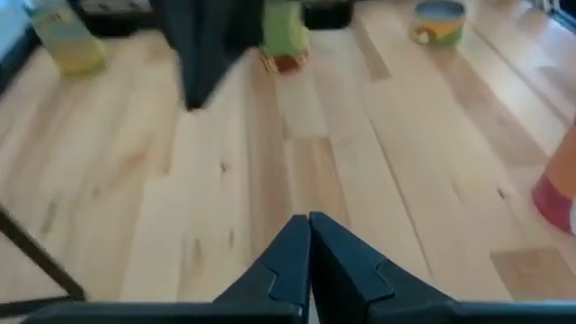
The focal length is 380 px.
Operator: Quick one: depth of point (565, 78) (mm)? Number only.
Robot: 402
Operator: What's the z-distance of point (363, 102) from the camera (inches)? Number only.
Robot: 15.8
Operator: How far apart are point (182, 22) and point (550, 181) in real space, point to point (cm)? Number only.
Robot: 27.1
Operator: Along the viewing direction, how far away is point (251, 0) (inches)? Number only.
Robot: 8.8
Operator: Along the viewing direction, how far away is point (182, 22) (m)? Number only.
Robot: 0.209
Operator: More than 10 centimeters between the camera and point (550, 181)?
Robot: yes
